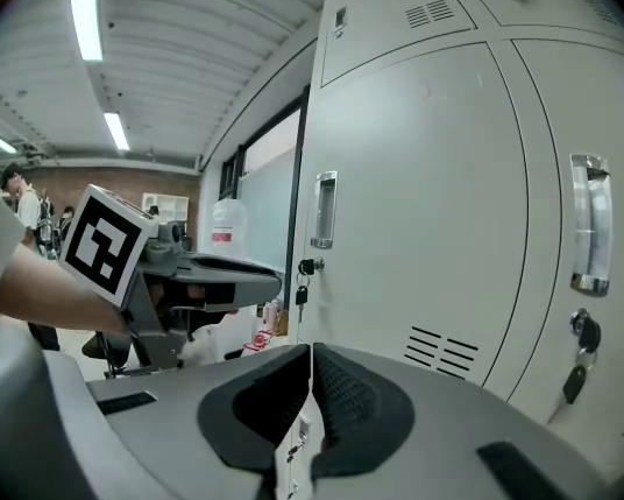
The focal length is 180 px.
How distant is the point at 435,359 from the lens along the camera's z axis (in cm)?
13.5

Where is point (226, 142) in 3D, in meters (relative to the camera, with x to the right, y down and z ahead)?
(-1.462, -1.858, 2.625)

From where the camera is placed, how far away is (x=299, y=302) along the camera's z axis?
24.1 cm

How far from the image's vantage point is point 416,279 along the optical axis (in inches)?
6.24

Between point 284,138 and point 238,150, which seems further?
point 238,150

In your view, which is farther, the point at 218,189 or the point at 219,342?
the point at 218,189

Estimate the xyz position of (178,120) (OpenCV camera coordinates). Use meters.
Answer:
(-2.124, -2.104, 2.084)

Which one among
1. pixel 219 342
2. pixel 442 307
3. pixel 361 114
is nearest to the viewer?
pixel 442 307

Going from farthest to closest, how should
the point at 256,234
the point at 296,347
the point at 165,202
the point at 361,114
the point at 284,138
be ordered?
the point at 165,202
the point at 256,234
the point at 284,138
the point at 361,114
the point at 296,347

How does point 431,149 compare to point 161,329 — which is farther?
point 431,149

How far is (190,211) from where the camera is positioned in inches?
147.74

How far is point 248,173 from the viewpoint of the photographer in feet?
8.130

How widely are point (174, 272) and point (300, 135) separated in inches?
65.91

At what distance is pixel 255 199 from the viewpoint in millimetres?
2245

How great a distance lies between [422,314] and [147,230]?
0.267 meters

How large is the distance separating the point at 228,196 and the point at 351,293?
3480 mm

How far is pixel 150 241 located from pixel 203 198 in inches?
163.03

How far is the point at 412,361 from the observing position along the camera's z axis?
151mm

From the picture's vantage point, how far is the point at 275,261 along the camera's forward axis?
182.6 cm

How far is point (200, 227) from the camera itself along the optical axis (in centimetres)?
350.1

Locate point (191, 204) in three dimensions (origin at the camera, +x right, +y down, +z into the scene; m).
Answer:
(-2.915, -1.126, 3.753)

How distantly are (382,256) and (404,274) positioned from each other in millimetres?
31

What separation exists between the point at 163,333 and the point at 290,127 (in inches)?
85.49
